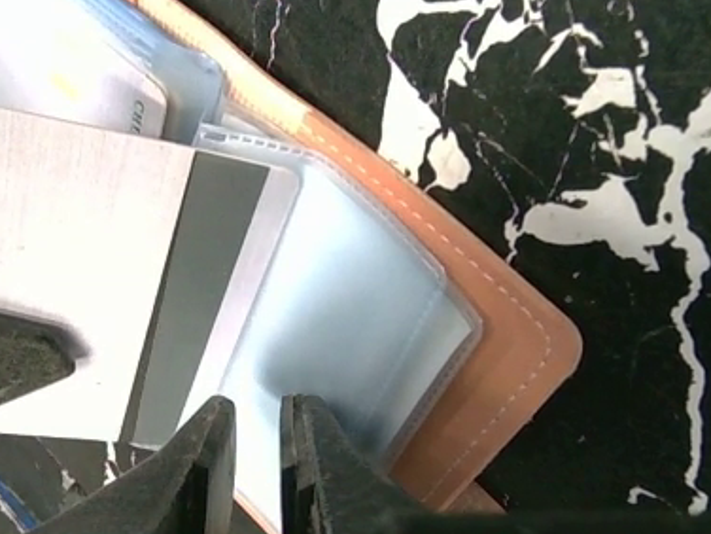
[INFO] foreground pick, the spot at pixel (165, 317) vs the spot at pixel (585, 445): the spot at pixel (585, 445)
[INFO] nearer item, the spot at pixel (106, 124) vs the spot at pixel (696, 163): the spot at pixel (696, 163)
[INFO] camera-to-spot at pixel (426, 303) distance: 12 cm
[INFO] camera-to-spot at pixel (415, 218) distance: 12 cm
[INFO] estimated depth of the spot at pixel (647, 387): 11 cm
